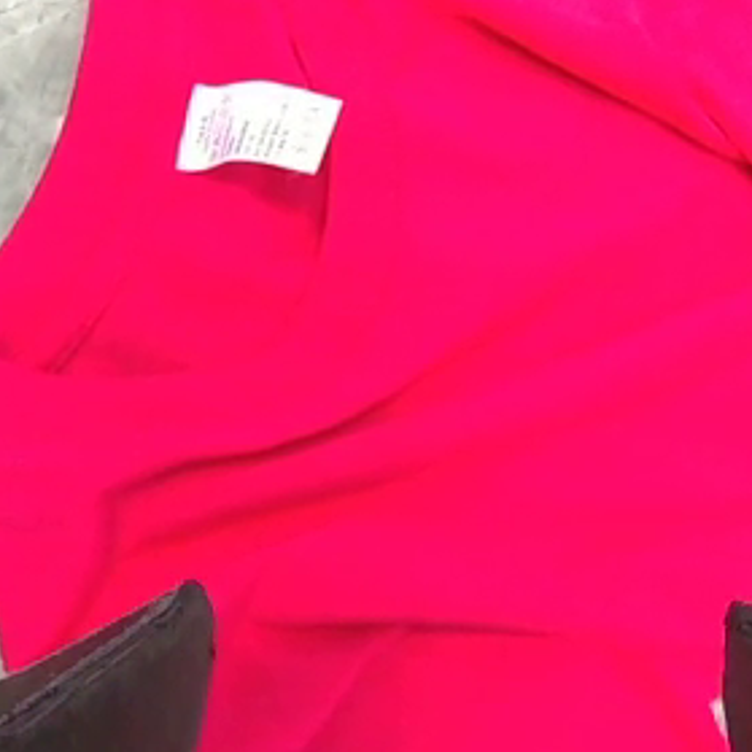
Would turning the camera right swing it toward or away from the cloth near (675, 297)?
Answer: Toward
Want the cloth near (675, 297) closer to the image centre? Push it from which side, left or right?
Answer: Right
